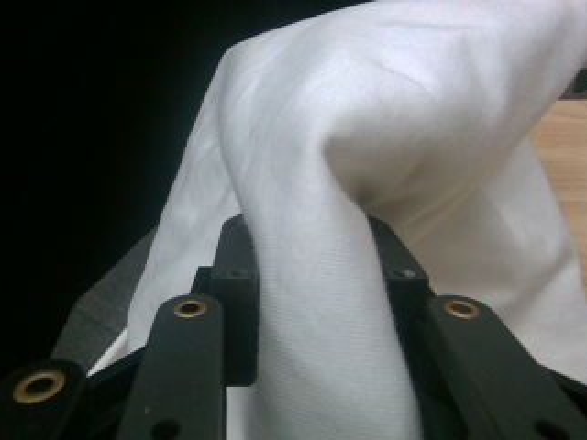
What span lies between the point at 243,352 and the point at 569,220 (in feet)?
0.913

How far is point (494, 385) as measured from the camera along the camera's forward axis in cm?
5.5

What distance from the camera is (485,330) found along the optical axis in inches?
2.66

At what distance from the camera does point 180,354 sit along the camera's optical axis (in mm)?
60

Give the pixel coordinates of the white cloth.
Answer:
(393, 165)

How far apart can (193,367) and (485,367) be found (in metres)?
0.042

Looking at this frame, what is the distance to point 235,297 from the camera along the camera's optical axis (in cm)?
7.8

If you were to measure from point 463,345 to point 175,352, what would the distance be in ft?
0.147

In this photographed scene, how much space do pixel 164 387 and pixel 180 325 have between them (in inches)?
0.57

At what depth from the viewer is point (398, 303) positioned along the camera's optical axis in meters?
0.079

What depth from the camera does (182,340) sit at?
63 millimetres

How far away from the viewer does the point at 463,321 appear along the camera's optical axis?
0.070 m

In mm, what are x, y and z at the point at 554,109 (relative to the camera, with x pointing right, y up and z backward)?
(224, 96, -355)

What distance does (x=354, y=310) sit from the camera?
0.236 feet

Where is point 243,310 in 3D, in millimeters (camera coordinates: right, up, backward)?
(-10, -18, -78)
